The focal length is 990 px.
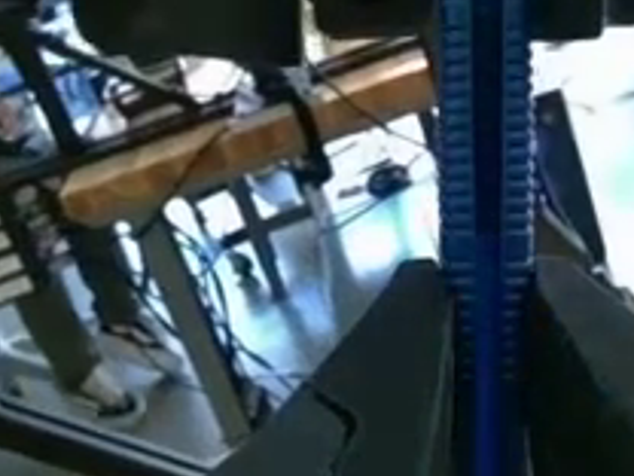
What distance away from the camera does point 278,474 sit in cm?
6.5

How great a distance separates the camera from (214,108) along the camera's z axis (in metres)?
1.71

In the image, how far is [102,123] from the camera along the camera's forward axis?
1.88 m

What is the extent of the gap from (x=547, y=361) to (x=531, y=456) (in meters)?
0.01

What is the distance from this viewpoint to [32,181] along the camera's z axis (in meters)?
1.75

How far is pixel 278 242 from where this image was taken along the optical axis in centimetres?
312.5

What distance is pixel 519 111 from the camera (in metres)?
0.09

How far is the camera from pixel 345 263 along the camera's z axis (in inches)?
111.64

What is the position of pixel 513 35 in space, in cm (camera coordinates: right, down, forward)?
(1.9, -1.9, 9.2)

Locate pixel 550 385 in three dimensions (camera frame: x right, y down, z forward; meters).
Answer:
(0.022, 0.014, 0.092)

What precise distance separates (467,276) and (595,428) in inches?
0.83

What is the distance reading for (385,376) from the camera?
79 millimetres

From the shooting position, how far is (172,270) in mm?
1700

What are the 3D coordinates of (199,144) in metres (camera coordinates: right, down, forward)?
(-0.183, -0.150, 1.597)
